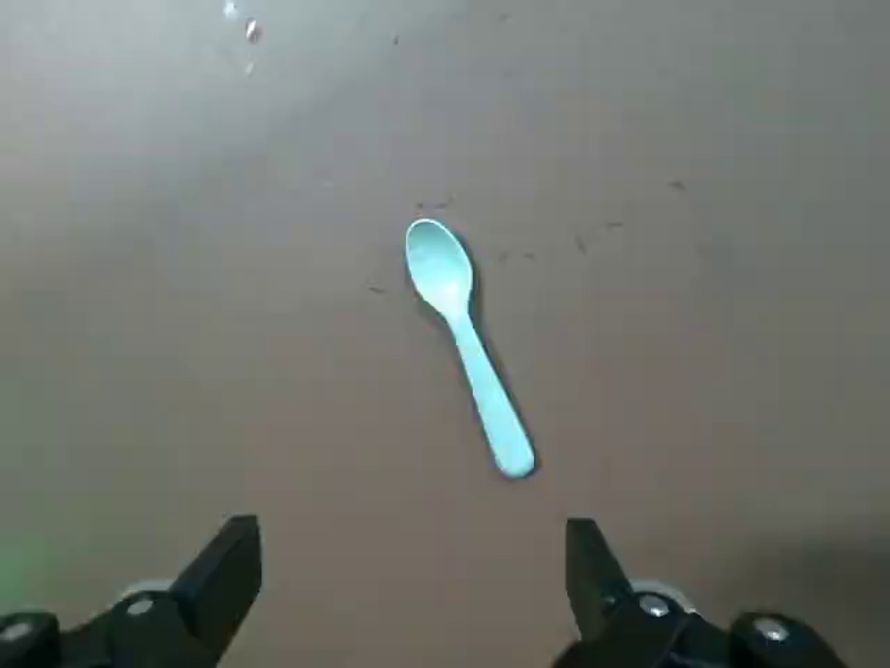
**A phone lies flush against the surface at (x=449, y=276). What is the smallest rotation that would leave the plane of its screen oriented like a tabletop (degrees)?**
3

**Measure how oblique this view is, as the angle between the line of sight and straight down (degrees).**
17

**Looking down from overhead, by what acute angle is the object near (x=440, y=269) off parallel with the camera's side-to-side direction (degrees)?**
65

